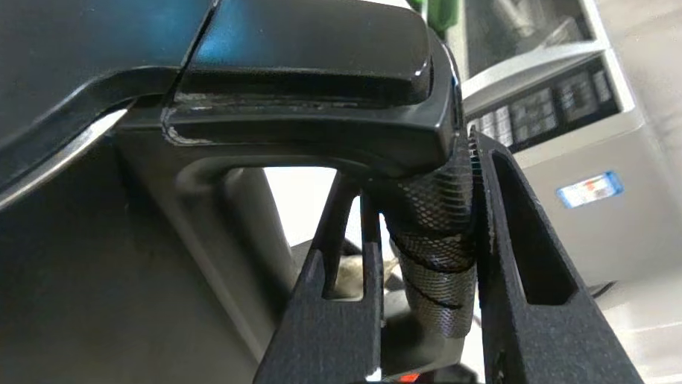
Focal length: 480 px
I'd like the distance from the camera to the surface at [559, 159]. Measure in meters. 0.508
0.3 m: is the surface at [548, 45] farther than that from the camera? yes
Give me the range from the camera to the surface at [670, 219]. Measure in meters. 0.580
